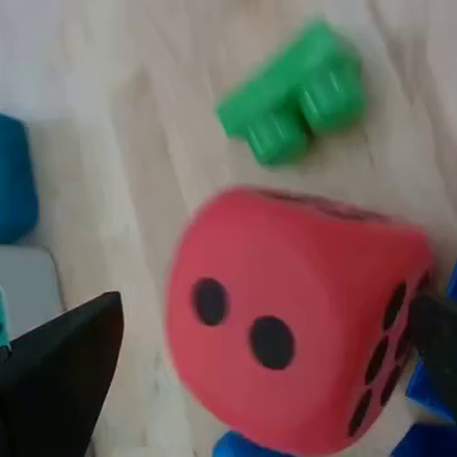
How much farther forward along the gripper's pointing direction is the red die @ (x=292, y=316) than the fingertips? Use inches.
0.4 in
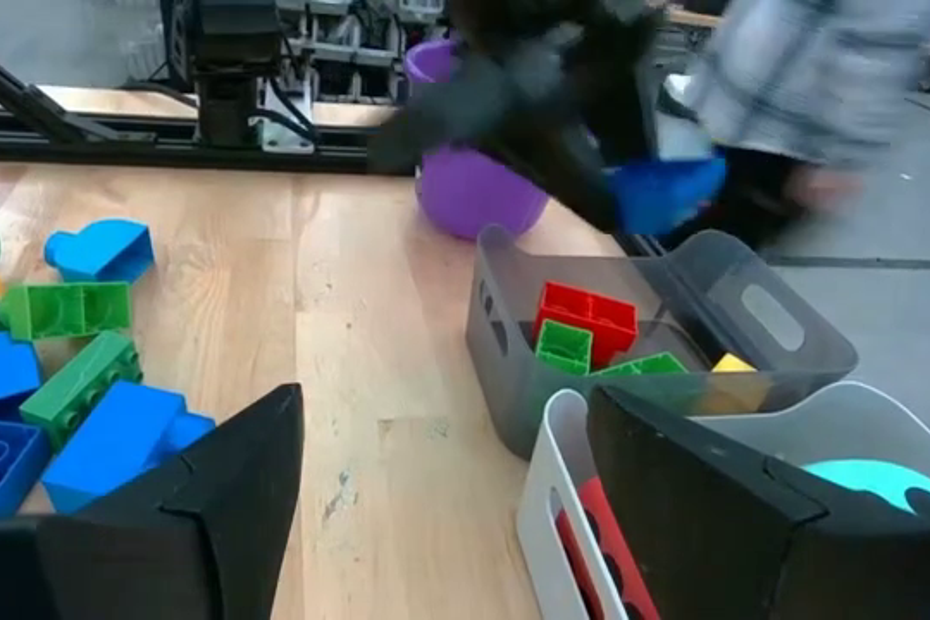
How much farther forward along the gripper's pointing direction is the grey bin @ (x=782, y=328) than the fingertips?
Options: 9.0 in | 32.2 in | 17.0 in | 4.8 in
9.0 in
